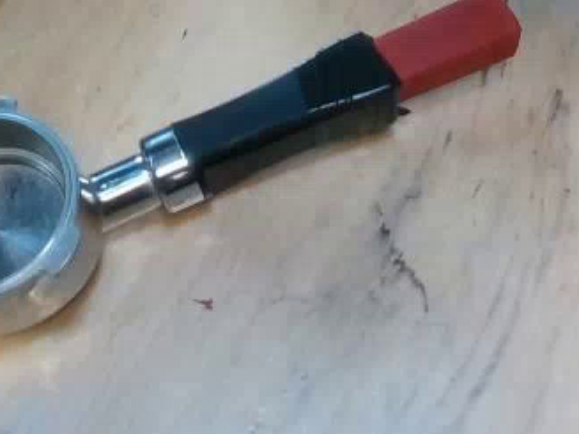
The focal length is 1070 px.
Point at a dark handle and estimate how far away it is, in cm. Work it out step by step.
Pixel: (340, 96)
Edge pixels: (191, 169), (392, 69)
Size in the image = √((392 − 191)² + (169 − 69)²) = 225 px
Real size ≈ 7.0 cm
Depth = focal length × real size ÷ size in the image = 1070 × 7.0 ÷ 225 = 33.3 cm
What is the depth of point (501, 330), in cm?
32.1
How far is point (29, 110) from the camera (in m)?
0.369
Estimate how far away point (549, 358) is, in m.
0.315
